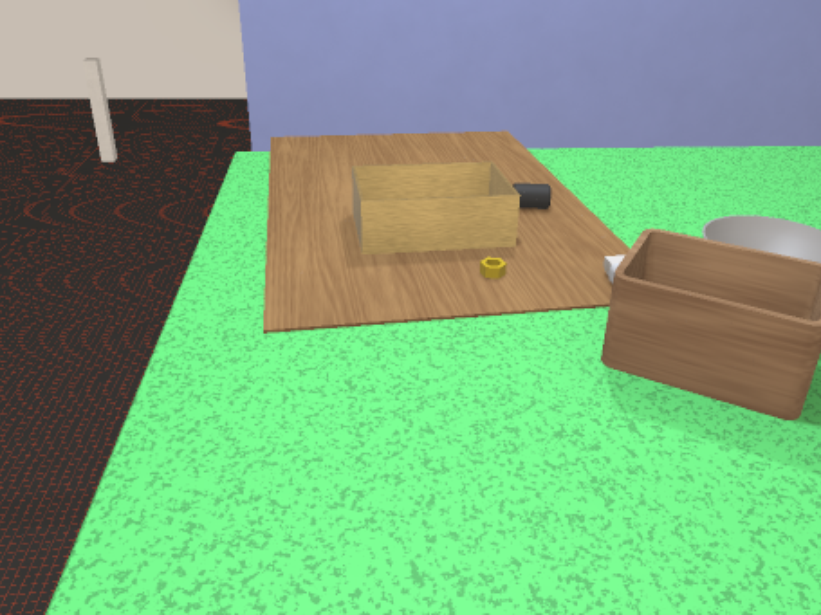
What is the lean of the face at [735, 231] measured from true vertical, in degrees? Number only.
28
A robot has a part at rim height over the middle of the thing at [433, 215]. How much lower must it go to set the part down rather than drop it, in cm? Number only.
4.7
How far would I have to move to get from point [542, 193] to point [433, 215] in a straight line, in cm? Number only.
15.0
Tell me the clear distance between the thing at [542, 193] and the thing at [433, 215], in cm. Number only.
0.7
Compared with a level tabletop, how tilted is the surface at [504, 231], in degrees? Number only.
90
